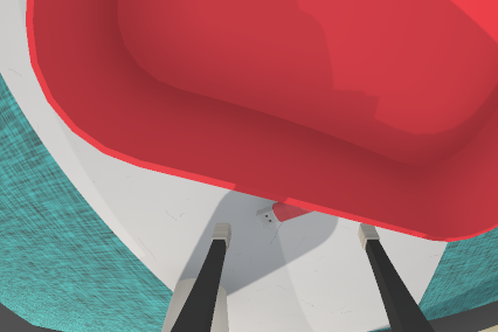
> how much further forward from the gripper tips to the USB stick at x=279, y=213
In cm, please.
roughly 1.0 cm
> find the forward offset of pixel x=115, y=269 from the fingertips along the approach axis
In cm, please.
roughly 3.9 cm
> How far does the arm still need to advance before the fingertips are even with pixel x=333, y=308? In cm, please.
roughly 6.7 cm
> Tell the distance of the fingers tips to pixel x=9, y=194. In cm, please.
roughly 24.8 cm
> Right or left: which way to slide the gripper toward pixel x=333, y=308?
right
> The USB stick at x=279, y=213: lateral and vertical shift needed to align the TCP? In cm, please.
left: 1.0 cm and up: 0.6 cm
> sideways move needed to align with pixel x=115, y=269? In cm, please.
left: 17.6 cm
